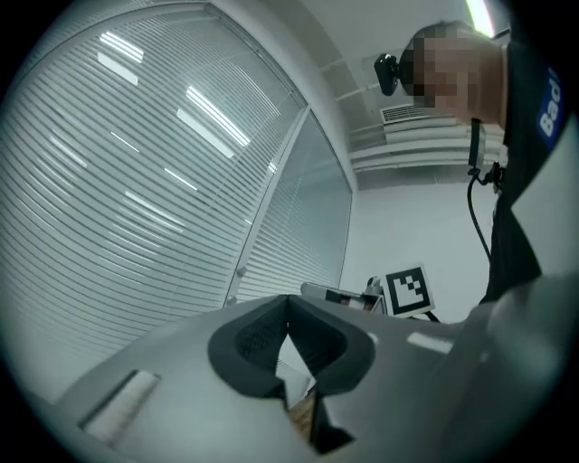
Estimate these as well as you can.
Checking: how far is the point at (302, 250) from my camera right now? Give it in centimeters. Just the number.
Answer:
70.9
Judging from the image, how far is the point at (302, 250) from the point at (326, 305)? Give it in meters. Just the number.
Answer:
0.630
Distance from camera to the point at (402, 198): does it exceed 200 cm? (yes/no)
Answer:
No.
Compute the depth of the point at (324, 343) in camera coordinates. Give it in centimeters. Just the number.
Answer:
6.5
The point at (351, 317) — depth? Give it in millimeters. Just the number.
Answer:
65
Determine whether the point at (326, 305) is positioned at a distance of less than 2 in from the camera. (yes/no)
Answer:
No.
